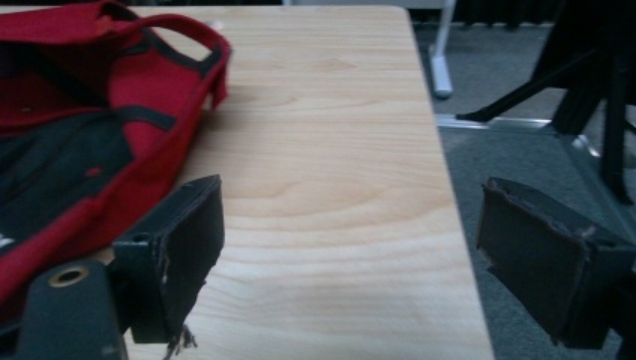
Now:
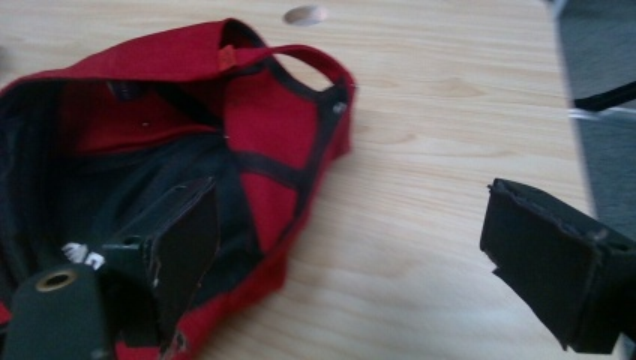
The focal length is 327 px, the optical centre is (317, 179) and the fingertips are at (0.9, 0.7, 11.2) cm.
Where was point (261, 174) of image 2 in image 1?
[143, 121]
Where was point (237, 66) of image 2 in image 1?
[114, 32]
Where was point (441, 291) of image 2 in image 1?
[318, 200]
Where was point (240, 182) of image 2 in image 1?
[123, 131]
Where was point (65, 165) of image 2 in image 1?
out of view
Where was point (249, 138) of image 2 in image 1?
[132, 96]
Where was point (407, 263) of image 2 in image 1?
[287, 185]
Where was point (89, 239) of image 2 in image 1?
out of view
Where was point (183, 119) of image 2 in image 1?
[69, 102]
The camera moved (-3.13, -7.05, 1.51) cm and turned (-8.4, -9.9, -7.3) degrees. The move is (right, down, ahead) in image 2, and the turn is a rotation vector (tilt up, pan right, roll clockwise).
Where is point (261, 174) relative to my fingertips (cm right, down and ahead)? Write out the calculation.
Same point in image 1: (143, 121)
Lens distortion: small
Corrected for the turn = (143, 121) rotated by (8.4, 9.9, 7.3) degrees = (216, 58)
Disparity in y = 58 − 174 = -116 px
Pixels from centre = 58 − 179 = -121 px
Depth = (focal length × move down − pixels from centre × move ahead) ÷ disparity = (327 × (-7.05) − (-121) × 1.51) ÷ (-116) = (-2305.35 − (-182.71)) ÷ (-116) = -2122.64 ÷ (-116) = 18.3 cm
Right of the camera = (x − centre x) × depth ÷ focal length = (261 − 317) × 18.3 ÷ 327 = -3.1 cm
Down from the camera = (y − centre y) × depth ÷ focal length = (174 − 179) × 18.3 ÷ 327 = -0.3 cm
Offset = (right, down, depth) − fingertips = (-3.1, -0.3, 18.3) − (0.9, 0.7, 11.2) = (-4.0, -1.0, 7.1) cm
Would closing now pinch that exact spot? no
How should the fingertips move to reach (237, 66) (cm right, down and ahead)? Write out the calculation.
Same point in image 1: (114, 32)
Lens distortion: small
Corrected for the turn = (114, 32) rotated by (8.4, 9.9, 7.3) degrees = (195, -36)
Disparity in y = -36 − 66 = -102 px
Pixels from centre = -36 − 179 = -215 px
Depth = (focal length × move down − pixels from centre × move ahead) ÷ disparity = (327 × (-7.05) − (-215) × 1.51) ÷ (-102) = (-2305.35 − (-324.65)) ÷ (-102) = -1980.7 ÷ (-102) = 19.4 cm
Right of the camera = (x − centre x) × depth ÷ focal length = (237 − 317) × 19.4 ÷ 327 = -4.7 cm
Down from the camera = (y − centre y) × depth ÷ focal length = (66 − 179) × 19.4 ÷ 327 = -6.7 cm
Offset = (right, down, depth) − fingertips = (-4.7, -6.7, 19.4) − (0.9, 0.7, 11.2) = (-5.6, -7.4, 8.2) cm
Would closing now pinch that exact spot? no
